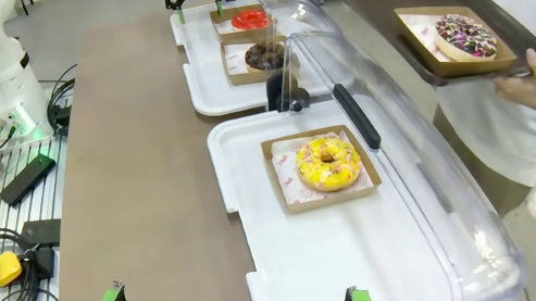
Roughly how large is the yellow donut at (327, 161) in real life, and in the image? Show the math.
Actual span: about 9.3 cm
Edges: (297, 164), (360, 164)
Span in pixels = 360 - 297 = 63 px
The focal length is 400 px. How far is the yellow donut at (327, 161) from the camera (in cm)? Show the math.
Depth = focal length * actual span / span in pixels = 400 * 9.3 / 63 = 59.0 cm
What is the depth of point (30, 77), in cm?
91.8
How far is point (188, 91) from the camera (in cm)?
76.3
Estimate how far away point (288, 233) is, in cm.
52.3
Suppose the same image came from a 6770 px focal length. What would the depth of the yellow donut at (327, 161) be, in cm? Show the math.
Depth = focal length * actual span / span in pixels = 6770 * 9.3 / 63 = 999.4 cm
